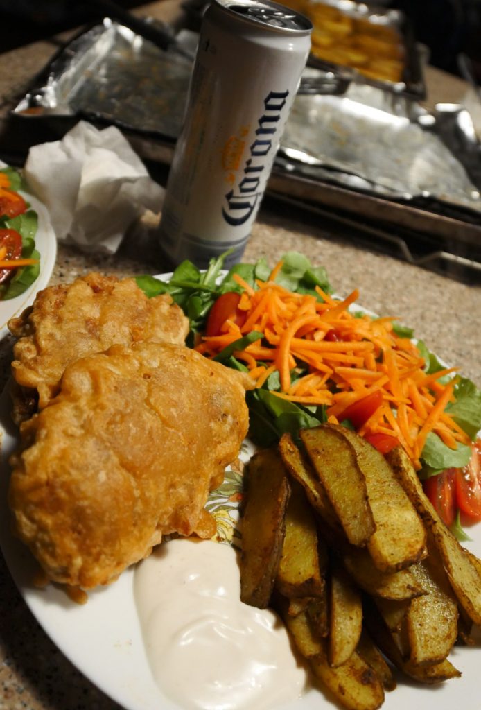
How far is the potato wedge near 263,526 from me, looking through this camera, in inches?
14.6 inches.
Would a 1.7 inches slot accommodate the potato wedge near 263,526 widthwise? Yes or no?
Yes.
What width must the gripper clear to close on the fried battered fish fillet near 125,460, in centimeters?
8.7 centimeters.
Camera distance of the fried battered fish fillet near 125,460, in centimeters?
33.6 centimeters.
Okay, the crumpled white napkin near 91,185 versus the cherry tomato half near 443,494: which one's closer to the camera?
The cherry tomato half.
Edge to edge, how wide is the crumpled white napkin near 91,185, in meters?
0.083 meters.
